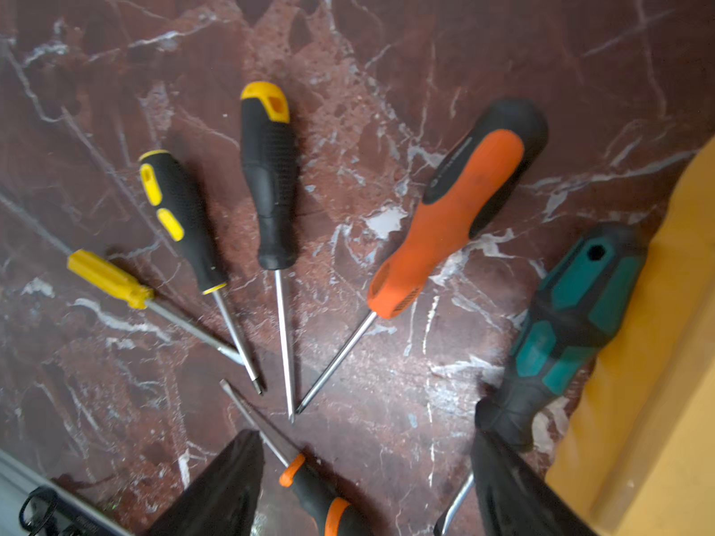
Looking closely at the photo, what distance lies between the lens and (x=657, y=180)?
114 mm

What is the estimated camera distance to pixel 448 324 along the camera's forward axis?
15.4 centimetres

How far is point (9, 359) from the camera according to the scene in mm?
342

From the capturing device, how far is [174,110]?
0.193 m

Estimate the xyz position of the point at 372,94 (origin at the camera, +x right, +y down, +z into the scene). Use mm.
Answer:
(7, -79, 147)

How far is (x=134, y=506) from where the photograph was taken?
1.001 feet

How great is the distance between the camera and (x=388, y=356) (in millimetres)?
171

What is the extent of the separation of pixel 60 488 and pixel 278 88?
0.489 metres

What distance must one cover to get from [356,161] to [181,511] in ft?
0.460

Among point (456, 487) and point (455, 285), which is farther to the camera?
point (456, 487)

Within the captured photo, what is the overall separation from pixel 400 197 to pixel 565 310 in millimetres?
84

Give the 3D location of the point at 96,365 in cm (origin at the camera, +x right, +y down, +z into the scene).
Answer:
(-23.8, 8.3, 28.1)

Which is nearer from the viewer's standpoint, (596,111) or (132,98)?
(596,111)

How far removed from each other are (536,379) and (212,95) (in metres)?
0.219

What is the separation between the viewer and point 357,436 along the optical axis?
0.189 metres

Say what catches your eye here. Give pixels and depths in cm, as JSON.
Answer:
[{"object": "orange-handled screwdriver", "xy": [452, 208], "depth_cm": 11.5}, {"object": "teal-handled screwdriver", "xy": [569, 325], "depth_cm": 11.1}]

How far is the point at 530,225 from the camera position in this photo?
0.435 feet

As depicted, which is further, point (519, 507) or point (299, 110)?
point (299, 110)
